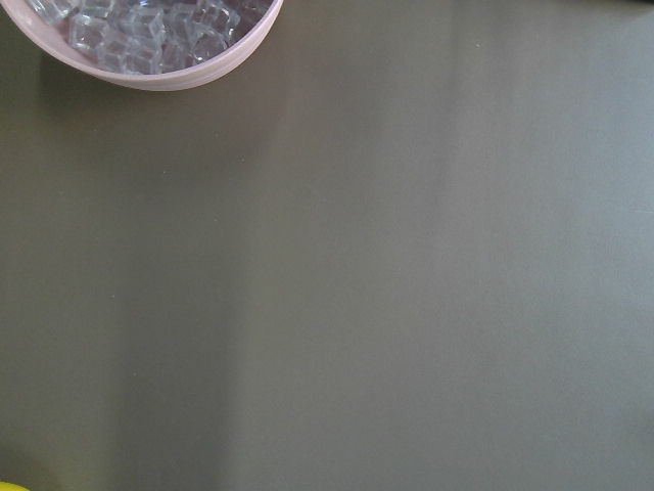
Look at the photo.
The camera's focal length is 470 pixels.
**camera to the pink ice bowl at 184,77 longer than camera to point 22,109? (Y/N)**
N

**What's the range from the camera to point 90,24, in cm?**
Somewhere near 34.0 cm.

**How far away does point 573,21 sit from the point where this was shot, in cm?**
40.9 cm.

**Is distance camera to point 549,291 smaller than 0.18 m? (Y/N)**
N

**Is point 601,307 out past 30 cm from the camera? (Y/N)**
Y

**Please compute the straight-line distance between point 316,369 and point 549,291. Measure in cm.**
approx 20.6 cm

